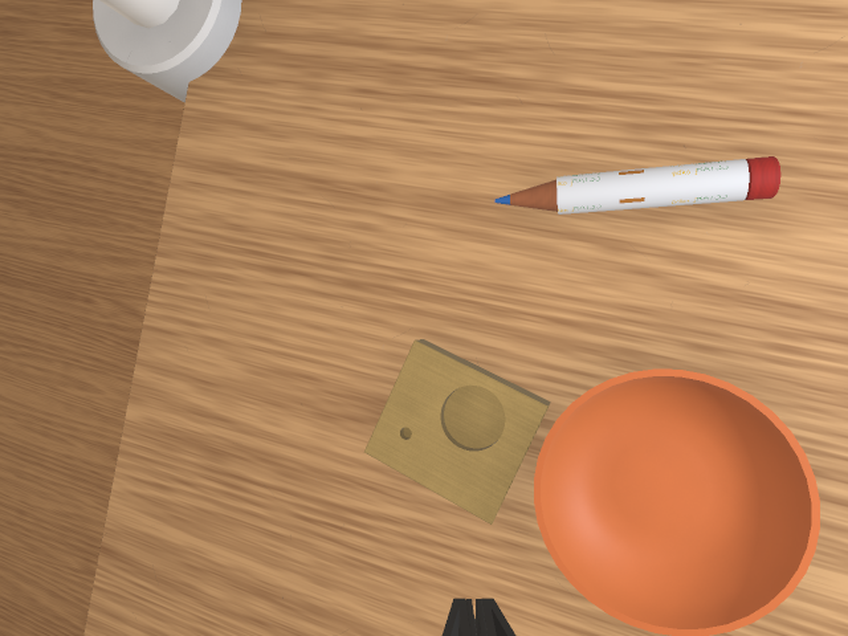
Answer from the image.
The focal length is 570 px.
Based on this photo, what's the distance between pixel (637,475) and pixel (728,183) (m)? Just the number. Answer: 0.13
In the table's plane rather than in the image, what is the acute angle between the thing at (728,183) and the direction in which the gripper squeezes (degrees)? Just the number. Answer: 2
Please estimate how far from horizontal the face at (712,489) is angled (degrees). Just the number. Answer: 0
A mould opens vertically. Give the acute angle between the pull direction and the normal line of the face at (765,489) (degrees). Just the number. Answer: 40
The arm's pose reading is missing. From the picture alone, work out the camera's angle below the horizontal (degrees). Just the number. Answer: 74
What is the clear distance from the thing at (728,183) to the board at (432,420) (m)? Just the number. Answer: 0.08
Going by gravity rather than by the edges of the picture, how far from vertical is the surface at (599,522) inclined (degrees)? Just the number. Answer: 67
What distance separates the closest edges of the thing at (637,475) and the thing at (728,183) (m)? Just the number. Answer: 0.07
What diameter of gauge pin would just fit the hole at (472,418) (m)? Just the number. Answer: 0.03
